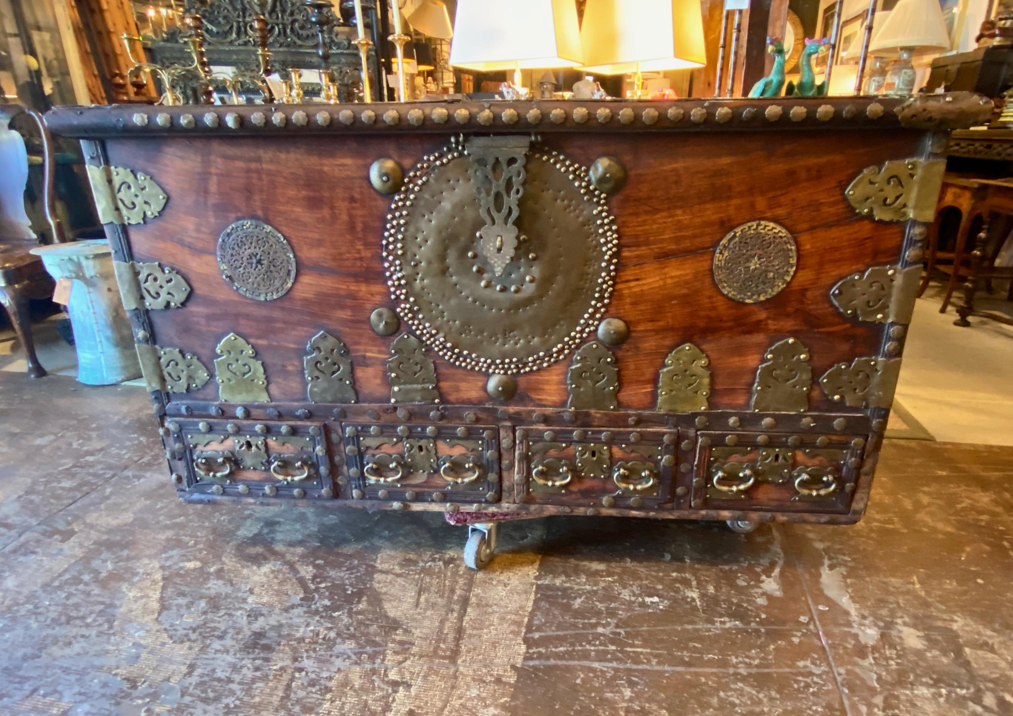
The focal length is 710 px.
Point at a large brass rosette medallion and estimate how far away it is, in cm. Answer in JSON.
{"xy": [499, 253], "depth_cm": 132.0}
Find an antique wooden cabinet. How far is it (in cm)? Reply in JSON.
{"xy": [522, 299], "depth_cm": 136.2}
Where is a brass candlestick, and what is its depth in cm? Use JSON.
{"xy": [400, 62], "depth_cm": 137.4}
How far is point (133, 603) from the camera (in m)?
1.500
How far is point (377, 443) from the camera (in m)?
1.499
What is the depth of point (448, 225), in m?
1.329
